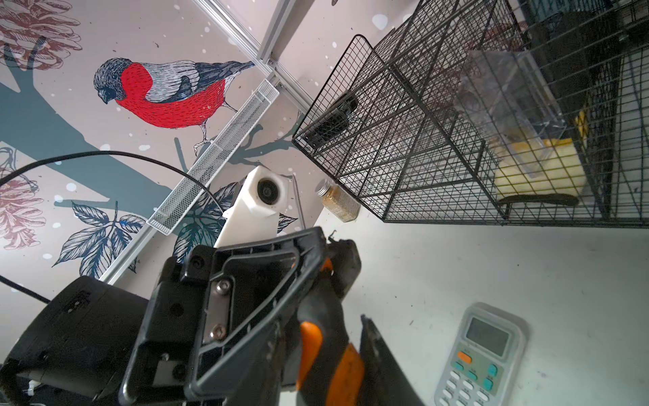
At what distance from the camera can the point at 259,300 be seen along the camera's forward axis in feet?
0.415

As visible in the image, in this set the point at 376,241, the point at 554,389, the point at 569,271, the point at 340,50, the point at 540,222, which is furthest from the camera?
the point at 340,50

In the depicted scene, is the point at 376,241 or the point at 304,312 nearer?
the point at 304,312

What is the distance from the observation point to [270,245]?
0.383ft

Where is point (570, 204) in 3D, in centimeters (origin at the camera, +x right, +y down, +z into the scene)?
(24.8, 0.5, 22.8)

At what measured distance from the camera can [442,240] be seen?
35.2cm

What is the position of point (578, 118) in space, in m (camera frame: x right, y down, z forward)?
(0.244, -0.072, 0.216)

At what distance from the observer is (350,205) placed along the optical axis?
1.856ft

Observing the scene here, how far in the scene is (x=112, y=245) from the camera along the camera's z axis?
54.3cm

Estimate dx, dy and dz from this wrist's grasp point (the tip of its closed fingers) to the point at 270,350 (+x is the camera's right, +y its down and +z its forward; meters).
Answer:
(-0.016, -0.004, -0.020)

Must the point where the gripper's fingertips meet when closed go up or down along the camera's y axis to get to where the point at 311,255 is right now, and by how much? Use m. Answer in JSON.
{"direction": "up", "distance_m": 0.029}

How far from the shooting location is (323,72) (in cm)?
67.4

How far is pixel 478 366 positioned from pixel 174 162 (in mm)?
721

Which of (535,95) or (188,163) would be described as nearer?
(535,95)

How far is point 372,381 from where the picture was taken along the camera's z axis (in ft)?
0.227

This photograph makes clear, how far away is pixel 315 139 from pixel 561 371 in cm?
36.6

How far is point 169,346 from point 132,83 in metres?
0.706

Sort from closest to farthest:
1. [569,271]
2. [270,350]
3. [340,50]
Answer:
[270,350]
[569,271]
[340,50]

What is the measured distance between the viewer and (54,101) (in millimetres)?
507

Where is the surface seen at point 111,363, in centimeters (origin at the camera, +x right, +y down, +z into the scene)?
(-13.0, 9.4, 13.9)

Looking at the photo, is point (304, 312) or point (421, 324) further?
point (421, 324)

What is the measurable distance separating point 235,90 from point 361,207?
1.662 ft

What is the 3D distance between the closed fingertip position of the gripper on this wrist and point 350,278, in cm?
2.3

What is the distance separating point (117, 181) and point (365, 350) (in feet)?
2.327

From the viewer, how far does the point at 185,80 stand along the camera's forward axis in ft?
2.070

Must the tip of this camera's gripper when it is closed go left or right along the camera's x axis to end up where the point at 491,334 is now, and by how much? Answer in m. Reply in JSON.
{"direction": "right", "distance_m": 0.173}

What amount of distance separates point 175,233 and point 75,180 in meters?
0.232
